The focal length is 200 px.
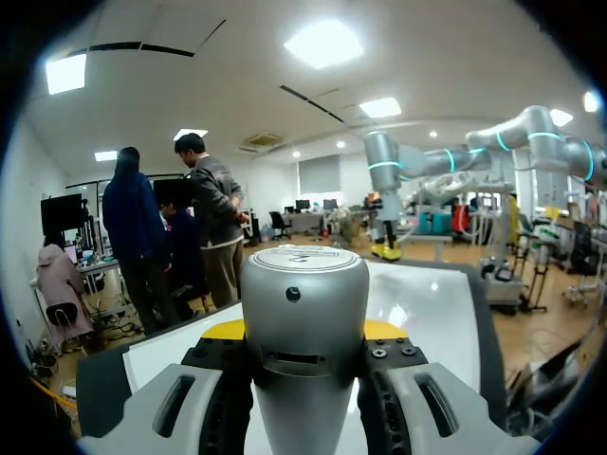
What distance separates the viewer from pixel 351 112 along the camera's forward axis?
118.82 inches

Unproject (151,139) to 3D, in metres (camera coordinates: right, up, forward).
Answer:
(-3.118, 1.886, 2.730)

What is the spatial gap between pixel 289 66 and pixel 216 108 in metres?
1.409

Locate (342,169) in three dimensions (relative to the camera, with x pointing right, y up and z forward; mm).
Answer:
(949, 1817, 5307)

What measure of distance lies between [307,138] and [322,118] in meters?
1.127

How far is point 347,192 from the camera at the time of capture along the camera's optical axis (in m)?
5.357

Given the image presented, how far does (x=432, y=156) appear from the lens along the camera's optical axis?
57.4 centimetres

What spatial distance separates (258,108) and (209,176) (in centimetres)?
227.8

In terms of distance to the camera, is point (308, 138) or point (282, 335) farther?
point (308, 138)

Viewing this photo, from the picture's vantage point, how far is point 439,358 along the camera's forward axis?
0.244m

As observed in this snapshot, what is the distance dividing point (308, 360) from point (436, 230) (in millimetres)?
1703

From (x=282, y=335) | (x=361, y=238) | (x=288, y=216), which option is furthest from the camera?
(x=288, y=216)

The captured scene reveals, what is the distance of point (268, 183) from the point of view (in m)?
5.697

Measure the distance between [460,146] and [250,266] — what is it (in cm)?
571.7

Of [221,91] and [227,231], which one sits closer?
[227,231]

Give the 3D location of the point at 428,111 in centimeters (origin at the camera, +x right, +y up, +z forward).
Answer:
(212.5, 219.5, 259.8)

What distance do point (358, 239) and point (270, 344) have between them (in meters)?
4.164

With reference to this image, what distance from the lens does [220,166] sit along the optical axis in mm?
1283

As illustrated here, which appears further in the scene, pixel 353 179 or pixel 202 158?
pixel 353 179

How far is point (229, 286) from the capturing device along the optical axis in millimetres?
1363

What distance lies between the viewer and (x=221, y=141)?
3.871 metres

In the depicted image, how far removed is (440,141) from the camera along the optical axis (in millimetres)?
3796

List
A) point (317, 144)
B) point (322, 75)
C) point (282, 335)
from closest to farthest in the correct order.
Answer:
point (282, 335)
point (322, 75)
point (317, 144)
